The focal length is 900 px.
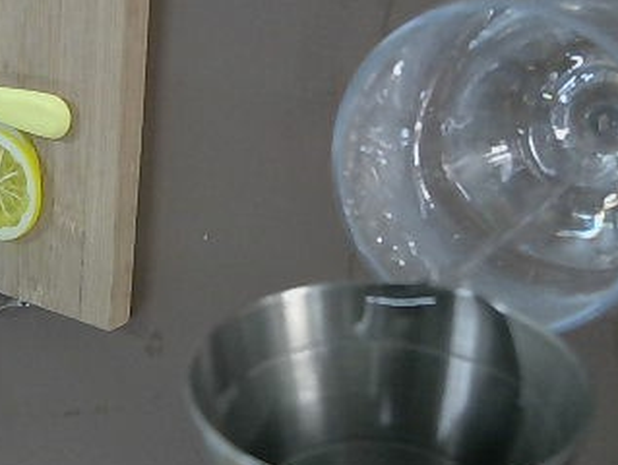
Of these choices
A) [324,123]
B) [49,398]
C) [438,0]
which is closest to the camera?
[438,0]

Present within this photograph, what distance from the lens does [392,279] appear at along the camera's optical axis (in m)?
0.19

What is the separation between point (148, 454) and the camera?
49.0cm

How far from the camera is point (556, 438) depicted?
165mm

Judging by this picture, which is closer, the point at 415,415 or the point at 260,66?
the point at 415,415

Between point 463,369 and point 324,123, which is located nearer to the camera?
point 463,369

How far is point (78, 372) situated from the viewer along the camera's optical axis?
502 millimetres

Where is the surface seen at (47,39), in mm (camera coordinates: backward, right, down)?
(-441, -130, -96)

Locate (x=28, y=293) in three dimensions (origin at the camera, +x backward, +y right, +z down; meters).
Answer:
(-0.483, -0.150, 0.032)

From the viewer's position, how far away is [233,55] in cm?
41.0

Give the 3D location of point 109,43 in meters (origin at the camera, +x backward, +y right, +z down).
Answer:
(-0.423, -0.095, -0.090)

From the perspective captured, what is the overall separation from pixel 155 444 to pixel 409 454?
12.68 inches

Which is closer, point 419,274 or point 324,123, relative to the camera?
point 419,274

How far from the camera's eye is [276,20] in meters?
0.40

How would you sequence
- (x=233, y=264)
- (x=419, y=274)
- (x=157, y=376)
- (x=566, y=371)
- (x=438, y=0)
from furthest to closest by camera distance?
(x=157, y=376) > (x=233, y=264) > (x=438, y=0) > (x=419, y=274) > (x=566, y=371)

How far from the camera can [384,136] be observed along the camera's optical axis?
7.23 inches

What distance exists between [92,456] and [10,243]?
12.8 centimetres

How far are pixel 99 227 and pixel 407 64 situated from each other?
0.30m

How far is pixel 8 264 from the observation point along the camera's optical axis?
485mm

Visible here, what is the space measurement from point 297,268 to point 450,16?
26.2cm

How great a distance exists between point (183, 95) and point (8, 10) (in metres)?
0.10

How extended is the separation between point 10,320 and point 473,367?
15.55 inches

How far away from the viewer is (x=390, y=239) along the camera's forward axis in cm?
18.8
